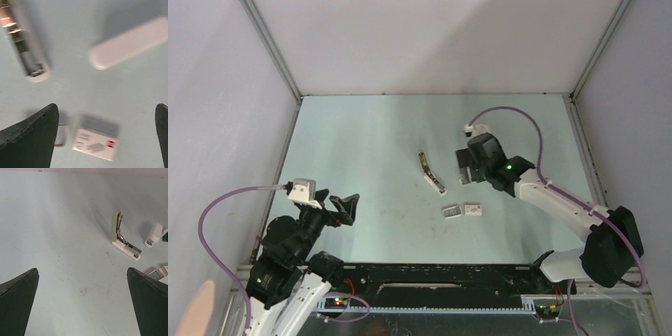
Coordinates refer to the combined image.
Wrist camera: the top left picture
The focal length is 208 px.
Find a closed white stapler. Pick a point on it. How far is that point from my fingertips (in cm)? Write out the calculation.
Where the fingertips would meet: at (106, 108), depth ≈ 14.9 cm
Closed white stapler: at (132, 42), depth ≈ 23.1 cm
Ahead = object depth − fingertip depth = 23.1 − 14.9 = 8.2 cm
Right of the fingertips ≈ 2.9 cm
Down from the fingertips ≈ -6.4 cm
Total distance = √(ahead² + right² + down²) = √(8.2² + 2.9² + (-6.4)²) = 10.8 cm
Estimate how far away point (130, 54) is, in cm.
23.1
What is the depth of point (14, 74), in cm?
27.5
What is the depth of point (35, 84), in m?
0.278
